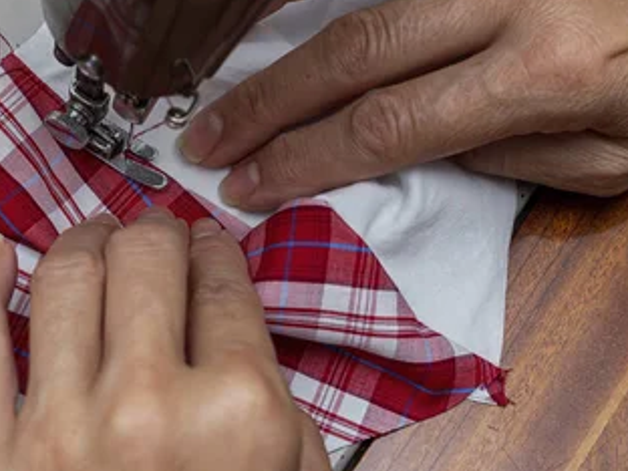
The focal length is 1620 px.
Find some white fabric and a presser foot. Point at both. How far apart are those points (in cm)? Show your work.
White fabric: at (389, 212), depth ≈ 45.7 cm
Presser foot: at (101, 131), depth ≈ 45.0 cm
Gap across the image ≈ 8.4 cm
Depth gap = 45.7 − 45.0 = 0.7 cm
Total distance = √(gap across the image² + depth gap²) = √(8.4² + 0.7²) = 8.4 cm
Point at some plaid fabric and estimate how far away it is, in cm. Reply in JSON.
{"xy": [39, 202], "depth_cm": 45.9}
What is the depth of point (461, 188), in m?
0.462
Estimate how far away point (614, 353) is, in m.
0.457
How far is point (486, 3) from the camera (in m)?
0.431
